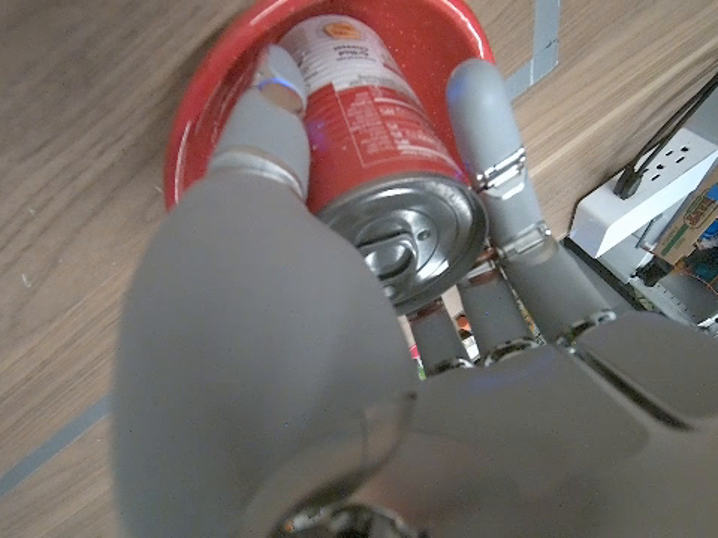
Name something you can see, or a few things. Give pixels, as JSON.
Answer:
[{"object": "red bowl", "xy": [204, 111]}, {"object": "red-and-white soup can", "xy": [364, 111]}]

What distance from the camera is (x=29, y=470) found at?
0.27 meters

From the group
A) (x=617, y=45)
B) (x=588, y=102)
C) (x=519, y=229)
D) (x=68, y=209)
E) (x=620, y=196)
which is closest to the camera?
(x=519, y=229)

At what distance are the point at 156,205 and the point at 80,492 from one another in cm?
33.3

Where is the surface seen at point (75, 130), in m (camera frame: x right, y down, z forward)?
(-0.120, -0.054, 0.144)

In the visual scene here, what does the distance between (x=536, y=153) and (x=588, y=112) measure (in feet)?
0.17

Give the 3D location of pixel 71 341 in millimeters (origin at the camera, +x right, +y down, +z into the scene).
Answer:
(-183, 43, 211)

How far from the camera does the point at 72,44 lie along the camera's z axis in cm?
12.7

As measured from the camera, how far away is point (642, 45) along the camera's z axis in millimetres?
266

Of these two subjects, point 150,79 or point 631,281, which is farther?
point 631,281

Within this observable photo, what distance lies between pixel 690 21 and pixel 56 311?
493 millimetres

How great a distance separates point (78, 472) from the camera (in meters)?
0.31

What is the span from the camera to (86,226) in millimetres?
171

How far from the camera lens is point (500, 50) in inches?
8.32

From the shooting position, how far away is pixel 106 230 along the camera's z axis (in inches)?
6.96

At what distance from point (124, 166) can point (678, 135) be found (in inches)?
20.64

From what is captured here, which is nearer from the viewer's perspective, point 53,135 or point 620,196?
point 53,135

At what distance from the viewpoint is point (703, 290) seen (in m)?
1.60
